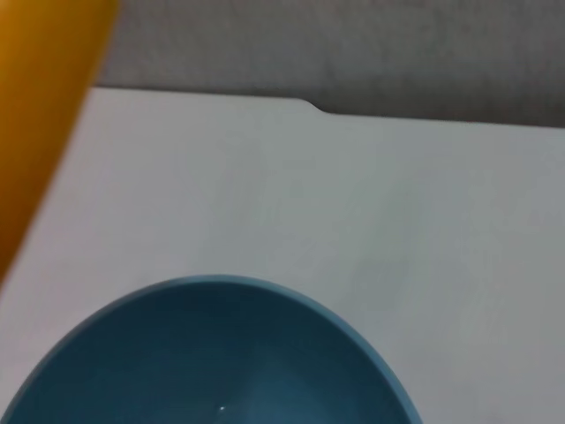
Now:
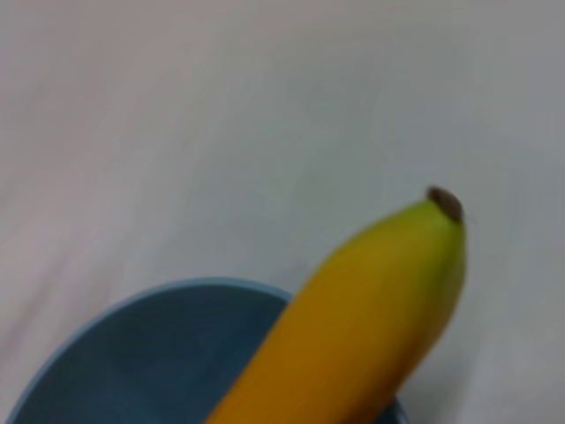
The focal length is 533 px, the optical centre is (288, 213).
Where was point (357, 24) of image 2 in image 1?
[412, 252]
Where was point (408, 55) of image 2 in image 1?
[455, 280]
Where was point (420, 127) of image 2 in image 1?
[468, 341]
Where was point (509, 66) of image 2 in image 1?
[541, 297]
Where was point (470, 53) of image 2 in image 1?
[507, 284]
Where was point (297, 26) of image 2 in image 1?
[362, 250]
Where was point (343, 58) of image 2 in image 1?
[401, 278]
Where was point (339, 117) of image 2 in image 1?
[398, 325]
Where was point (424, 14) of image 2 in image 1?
[467, 250]
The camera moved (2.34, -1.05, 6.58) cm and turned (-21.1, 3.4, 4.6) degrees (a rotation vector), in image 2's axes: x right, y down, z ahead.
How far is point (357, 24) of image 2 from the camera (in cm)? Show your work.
Same point in image 1: (412, 252)
Lens distortion: small
Corrected for the turn = (412, 252) rotated by (21.1, -3.4, -4.6) degrees = (378, 42)
Disparity in x = 378 - 357 = 21 px
Pixels from centre = 378 - 288 = 90 px
Depth = (focal length * move right - pixels from centre * move ahead) / disparity = (533 * 2.34 - 90 * 6.58) / 21 = (1247.22 - 592.2) / 21 = 655.02 / 21 = 31.2 cm
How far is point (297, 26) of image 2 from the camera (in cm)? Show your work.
Same point in image 1: (362, 250)
Lens distortion: small
Corrected for the turn = (362, 250) rotated by (21.1, -3.4, -4.6) degrees = (327, 44)
Disparity in x = 327 - 297 = 30 px
Pixels from centre = 327 - 288 = 39 px
Depth = (focal length * move right - pixels from centre * move ahead) / disparity = (533 * 2.34 - 39 * 6.58) / 30 = (1247.22 - 256.62) / 30 = 990.6 / 30 = 33.0 cm
